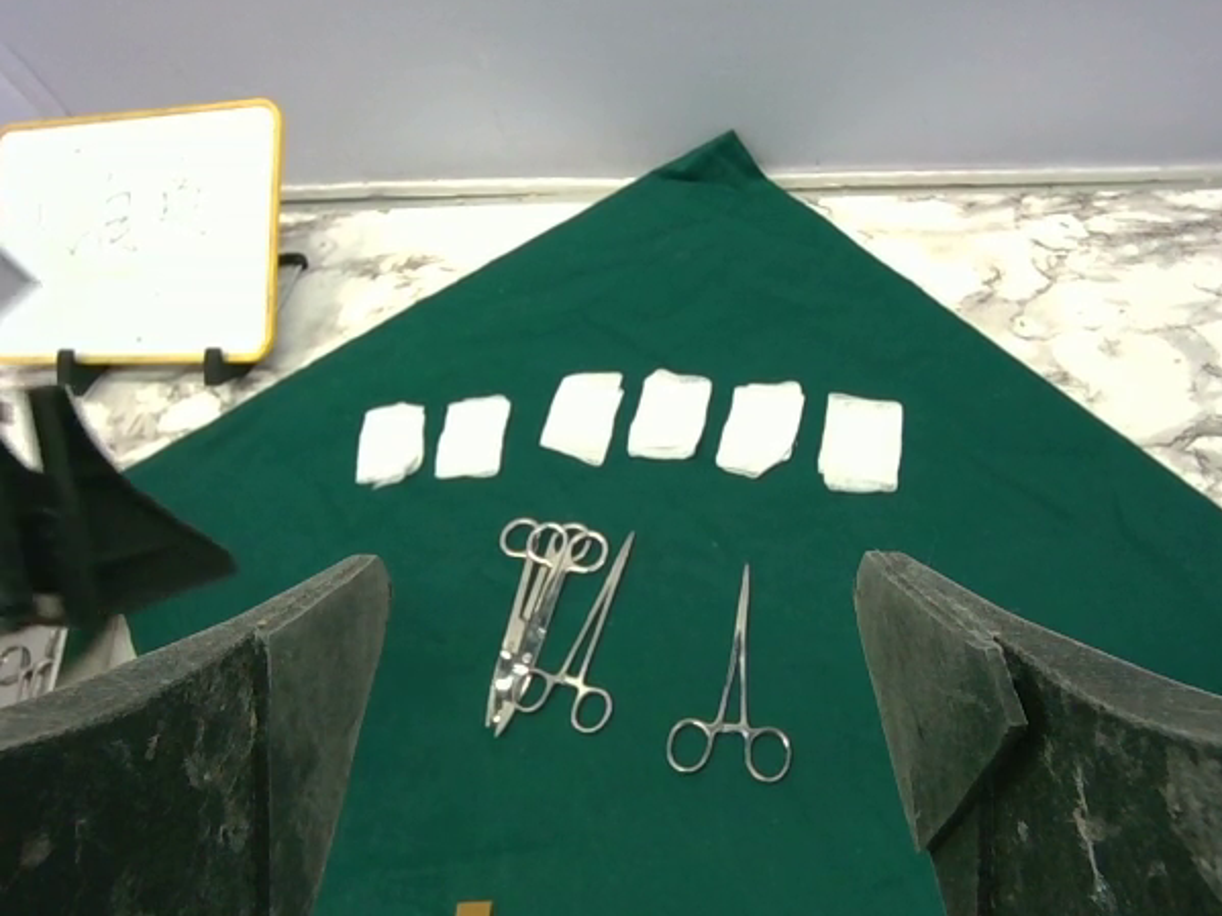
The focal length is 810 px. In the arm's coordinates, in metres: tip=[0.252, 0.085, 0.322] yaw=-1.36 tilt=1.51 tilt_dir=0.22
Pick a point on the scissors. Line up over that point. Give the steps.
Scissors: pixel (719, 723)
Spot straight below the gripper: (753, 864)
Offset right in the image ≈ -0.013 m
Offset up in the image ≈ 0.070 m
Image right, in the arm's axes = (cos(yaw), sin(yaw)) = (cos(-1.36), sin(-1.36)) = (0.209, -0.978)
Image up, in the arm's axes = (-sin(yaw), cos(yaw)) = (0.978, 0.209)
Move = offset right * image right + offset up * image up = -0.013 * (0.209, -0.978) + 0.070 * (0.978, 0.209) = (0.066, 0.027) m
Target = tip + move = (0.252, 0.085) + (0.066, 0.027) = (0.318, 0.112) m
Distance to move = sqrt(0.066^2 + 0.027^2) = 0.071 m
Already lined up (within 0.02 m)? 0.071 >= 0.02, so no
